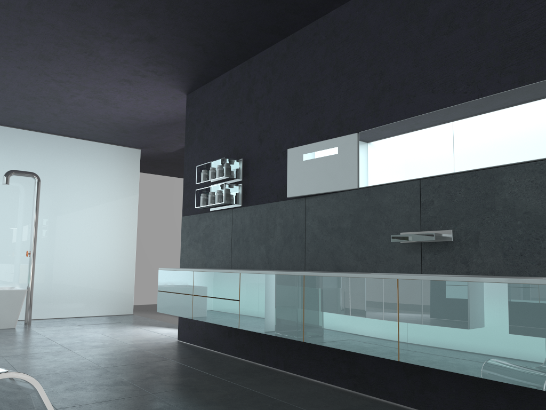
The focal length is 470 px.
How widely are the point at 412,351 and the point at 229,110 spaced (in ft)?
14.3

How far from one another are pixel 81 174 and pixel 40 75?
364 cm

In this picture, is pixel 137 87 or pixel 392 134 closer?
pixel 392 134

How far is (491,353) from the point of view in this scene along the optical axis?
2601mm

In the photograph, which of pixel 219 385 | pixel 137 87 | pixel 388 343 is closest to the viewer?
pixel 388 343

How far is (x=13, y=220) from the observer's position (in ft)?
30.4

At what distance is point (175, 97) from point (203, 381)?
4.68 metres

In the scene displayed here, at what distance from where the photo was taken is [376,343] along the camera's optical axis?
3.23m

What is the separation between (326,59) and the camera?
16.3ft

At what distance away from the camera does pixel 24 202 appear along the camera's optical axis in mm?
9404

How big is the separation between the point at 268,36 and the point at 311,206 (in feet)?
6.96

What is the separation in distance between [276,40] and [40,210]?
6.49m

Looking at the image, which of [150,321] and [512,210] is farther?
[150,321]

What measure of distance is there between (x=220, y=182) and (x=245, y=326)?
239 cm

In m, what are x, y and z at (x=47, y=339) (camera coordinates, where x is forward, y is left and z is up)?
(6.96, 3.32, -1.83)

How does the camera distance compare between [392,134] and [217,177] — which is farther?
[217,177]

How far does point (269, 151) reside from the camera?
5629 mm

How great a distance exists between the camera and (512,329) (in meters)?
2.53

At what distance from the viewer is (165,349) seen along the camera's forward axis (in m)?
6.32

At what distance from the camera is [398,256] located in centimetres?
402

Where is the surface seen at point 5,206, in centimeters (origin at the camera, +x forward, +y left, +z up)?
(919, 521, 17)

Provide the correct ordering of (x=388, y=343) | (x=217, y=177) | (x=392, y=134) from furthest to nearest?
(x=217, y=177) → (x=392, y=134) → (x=388, y=343)

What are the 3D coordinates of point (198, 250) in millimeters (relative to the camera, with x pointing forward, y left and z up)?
(6743, 1061, -503)
